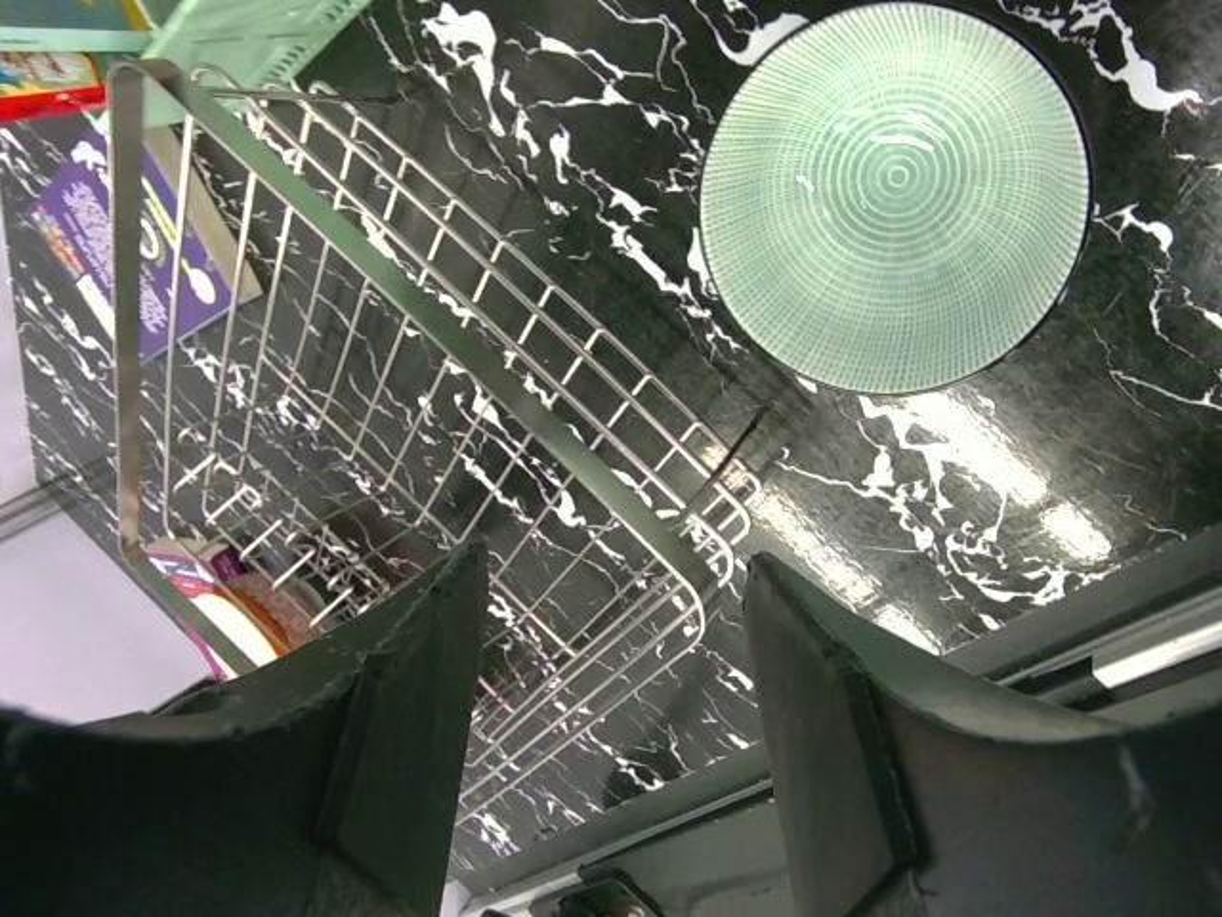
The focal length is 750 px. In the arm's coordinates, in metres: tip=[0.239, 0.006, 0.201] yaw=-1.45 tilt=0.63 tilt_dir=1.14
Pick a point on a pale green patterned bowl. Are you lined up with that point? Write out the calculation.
Pale green patterned bowl: at (898, 191)
Where the gripper would land if it went straight down: (826, 344)
Gap right in the picture ≈ 0.012 m
Gap up in the picture ≈ 0.048 m
Picture right, in the arm's axes = (cos(yaw), sin(yaw)) = (cos(-1.45), sin(-1.45)) = (0.121, -0.993)
Picture up, in the arm's axes = (-sin(yaw), cos(yaw)) = (0.993, 0.121)
Move = gap right * picture right + gap up * picture up = 0.012 * (0.121, -0.993) + 0.048 * (0.993, 0.121) = (0.049, -0.006) m
Target = tip + move = (0.239, 0.006) + (0.049, -0.006) = (0.288, 0.000) m
Length of the move = sqrt(0.049^2 + (-0.006)^2) = 0.049 m
Lined up (within 0.02 m)? 0.049 >= 0.02, so no
